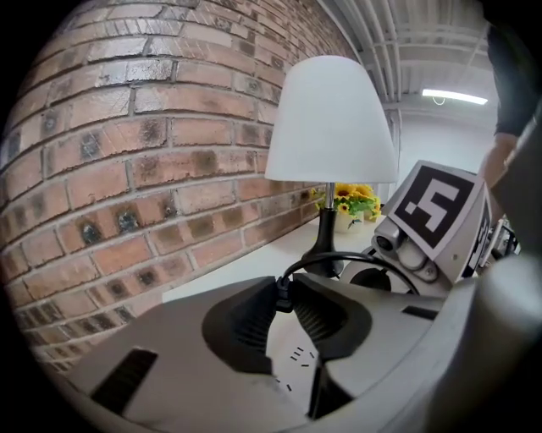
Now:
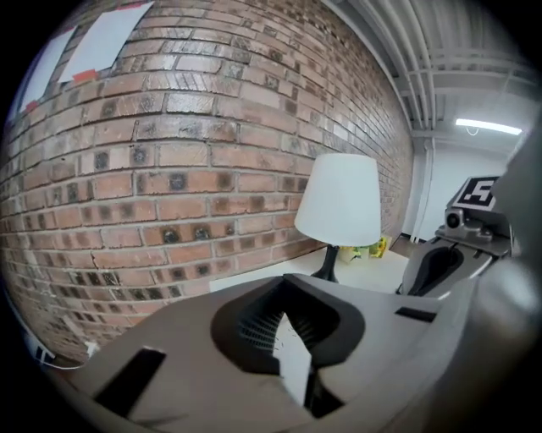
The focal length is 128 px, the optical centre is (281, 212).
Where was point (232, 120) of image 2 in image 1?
[167, 57]
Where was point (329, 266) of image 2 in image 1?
[327, 235]
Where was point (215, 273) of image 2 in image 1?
[166, 280]
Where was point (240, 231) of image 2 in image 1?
[186, 209]
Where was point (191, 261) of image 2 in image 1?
[128, 268]
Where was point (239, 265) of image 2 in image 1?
[197, 262]
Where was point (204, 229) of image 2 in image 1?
[130, 213]
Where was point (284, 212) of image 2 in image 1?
[249, 176]
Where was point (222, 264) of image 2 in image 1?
[171, 265]
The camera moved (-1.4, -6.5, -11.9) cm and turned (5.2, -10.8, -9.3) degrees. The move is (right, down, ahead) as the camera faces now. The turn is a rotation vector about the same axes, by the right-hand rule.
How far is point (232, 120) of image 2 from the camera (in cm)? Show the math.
Same point in image 1: (167, 57)
Lens distortion: too large to triangulate
Depth by eye ~ 26.1 cm
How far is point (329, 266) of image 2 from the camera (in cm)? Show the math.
Same point in image 1: (327, 235)
Lens distortion: too large to triangulate
Depth by eye ~ 33.5 cm
